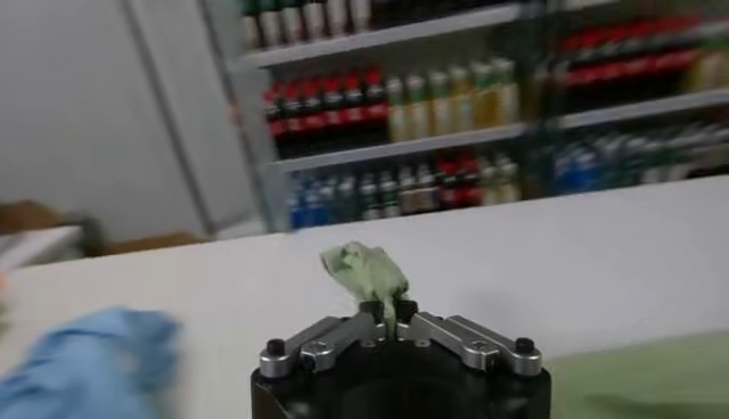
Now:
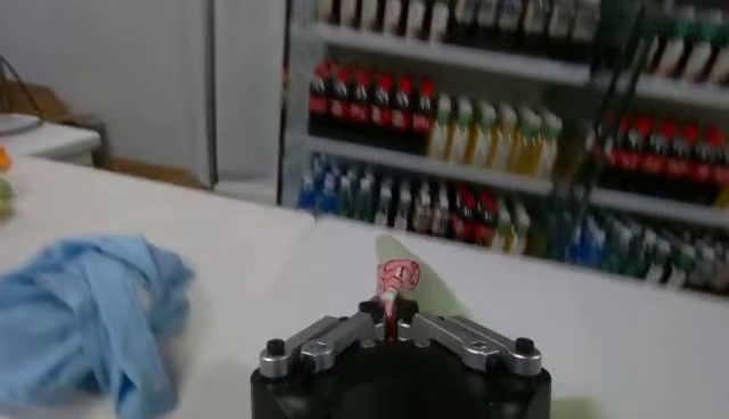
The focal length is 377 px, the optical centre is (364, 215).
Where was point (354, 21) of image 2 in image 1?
[281, 37]
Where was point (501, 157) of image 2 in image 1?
[465, 116]
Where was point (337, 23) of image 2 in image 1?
[266, 45]
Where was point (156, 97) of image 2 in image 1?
[131, 173]
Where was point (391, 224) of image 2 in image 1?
[382, 216]
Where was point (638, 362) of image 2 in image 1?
[625, 265]
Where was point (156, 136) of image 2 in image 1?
[144, 209]
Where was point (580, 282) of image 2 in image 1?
[557, 209]
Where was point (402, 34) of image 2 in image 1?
[330, 34]
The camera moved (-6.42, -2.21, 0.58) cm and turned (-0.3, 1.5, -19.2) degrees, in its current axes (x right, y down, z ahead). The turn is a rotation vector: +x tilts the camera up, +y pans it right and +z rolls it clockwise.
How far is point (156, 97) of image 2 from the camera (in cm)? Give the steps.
Same point in image 1: (131, 173)
Lens distortion: small
With the camera's turn undone = (131, 173) rotated by (0.3, -1.5, 19.2) degrees = (145, 93)
Disparity in x = 145 - 156 = -11 px
Pixels from centre = 145 - 364 = -219 px
Depth = (focal length × move right - pixels from centre × move ahead) / disparity = (377 × (-6.42) - (-219) × 0.58) / (-11) = (-2420.34 - (-127.02)) / (-11) = -2293.32 / (-11) = 208.5 cm
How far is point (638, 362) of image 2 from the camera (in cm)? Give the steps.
Same point in image 1: (625, 265)
Lens distortion: small
With the camera's turn undone = (625, 265) rotated by (0.3, -1.5, 19.2) degrees = (581, 342)
Disparity in x = 581 - 638 = -57 px
Pixels from centre = 581 - 364 = 217 px
Depth = (focal length × move right - pixels from centre × move ahead) / disparity = (377 × (-6.42) - 217 × 0.58) / (-57) = (-2420.34 - 125.86) / (-57) = -2546.2 / (-57) = 44.7 cm
